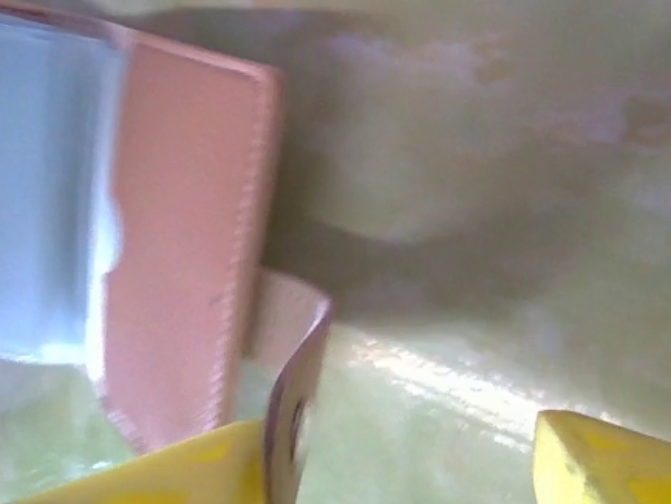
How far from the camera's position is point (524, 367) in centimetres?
11.5

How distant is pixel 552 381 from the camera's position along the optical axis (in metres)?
0.11

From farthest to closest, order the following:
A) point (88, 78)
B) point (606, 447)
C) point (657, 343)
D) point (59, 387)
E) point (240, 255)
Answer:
point (59, 387), point (88, 78), point (240, 255), point (657, 343), point (606, 447)

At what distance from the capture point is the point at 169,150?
143mm

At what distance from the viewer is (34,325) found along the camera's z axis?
186 millimetres

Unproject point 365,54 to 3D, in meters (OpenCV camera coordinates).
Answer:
(0.006, -0.041, 0.124)

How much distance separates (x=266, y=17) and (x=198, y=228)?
5.1 cm

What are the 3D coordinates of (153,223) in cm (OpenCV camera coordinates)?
(-4.3, -0.7, 14.8)

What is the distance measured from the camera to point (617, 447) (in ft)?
0.25

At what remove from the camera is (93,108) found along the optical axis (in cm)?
16.8

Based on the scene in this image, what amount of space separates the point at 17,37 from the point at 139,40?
0.05m

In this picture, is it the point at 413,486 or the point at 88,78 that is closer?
the point at 413,486

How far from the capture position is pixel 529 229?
11.0 centimetres

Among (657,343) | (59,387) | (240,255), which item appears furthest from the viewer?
(59,387)

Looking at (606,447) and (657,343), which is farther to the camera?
(657,343)

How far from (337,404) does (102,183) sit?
0.09m

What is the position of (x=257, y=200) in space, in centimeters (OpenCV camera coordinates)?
(-1.6, -1.1, 13.0)

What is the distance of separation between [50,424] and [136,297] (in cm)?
9.5

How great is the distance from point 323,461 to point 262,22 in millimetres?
105

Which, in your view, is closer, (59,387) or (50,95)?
(50,95)

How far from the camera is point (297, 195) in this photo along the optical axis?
0.461 feet

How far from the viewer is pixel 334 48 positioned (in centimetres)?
12.8
